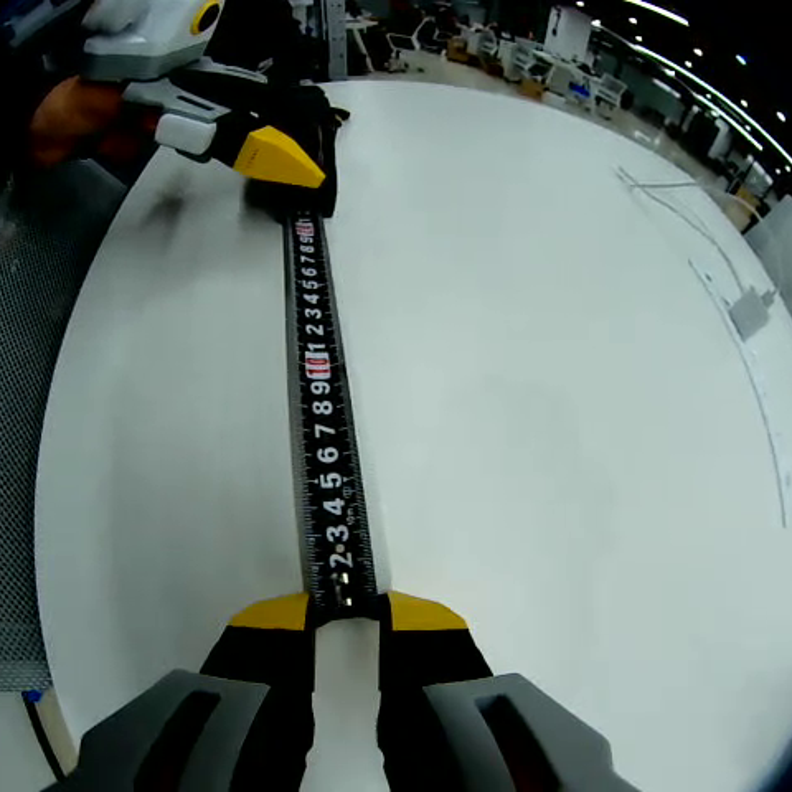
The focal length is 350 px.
estimated width of the black tape measure	2 cm
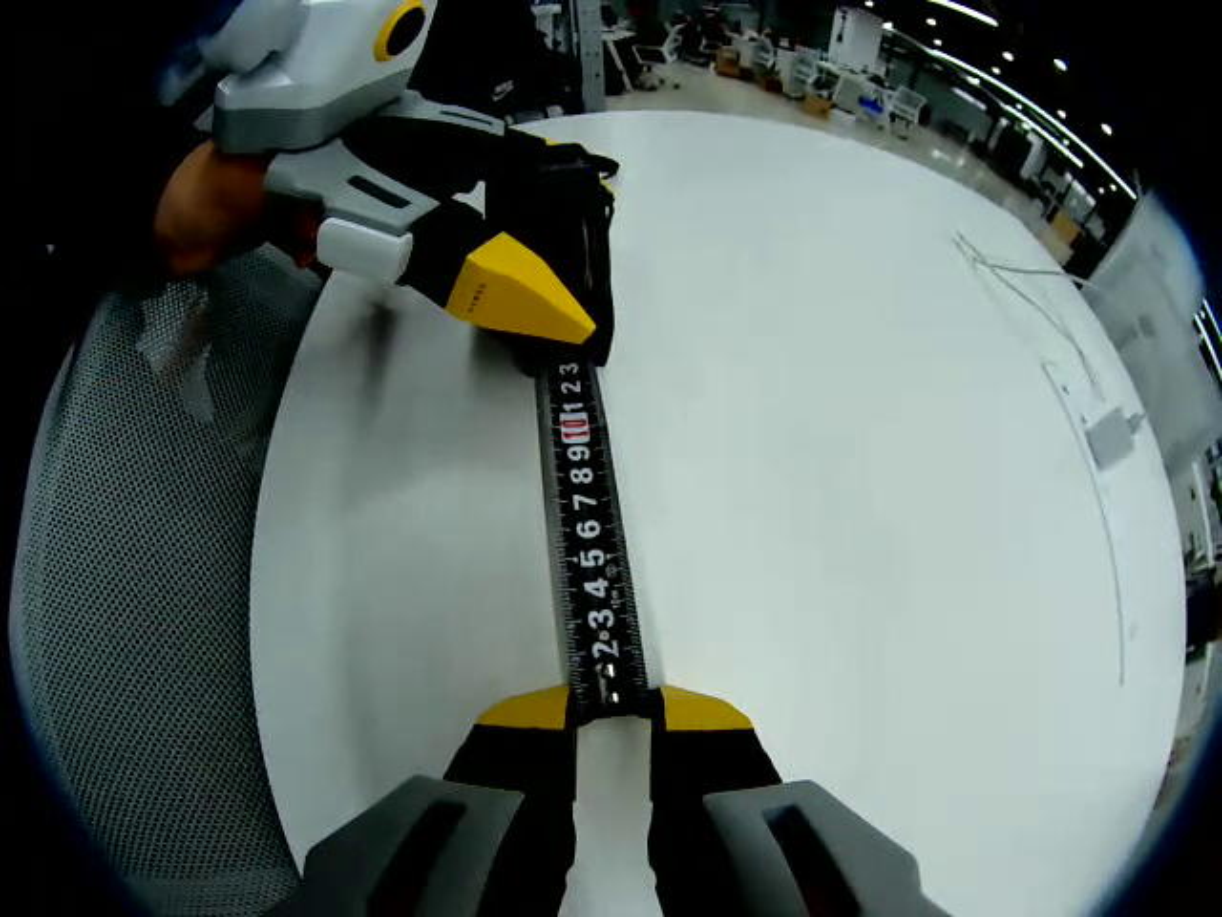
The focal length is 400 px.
estimated width of the tape measure	2 cm
